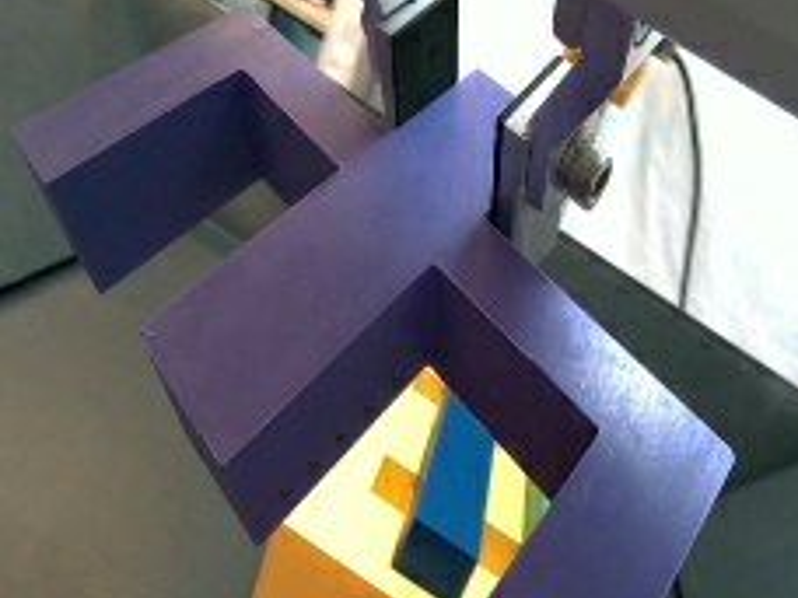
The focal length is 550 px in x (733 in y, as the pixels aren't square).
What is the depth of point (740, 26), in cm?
8.8
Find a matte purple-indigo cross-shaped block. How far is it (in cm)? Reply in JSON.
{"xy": [393, 267], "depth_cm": 15.8}
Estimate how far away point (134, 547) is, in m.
0.287
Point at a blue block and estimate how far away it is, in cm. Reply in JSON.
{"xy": [439, 547], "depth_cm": 27.3}
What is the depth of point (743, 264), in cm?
56.3
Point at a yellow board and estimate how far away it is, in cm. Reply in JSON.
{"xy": [327, 578], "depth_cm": 27.3}
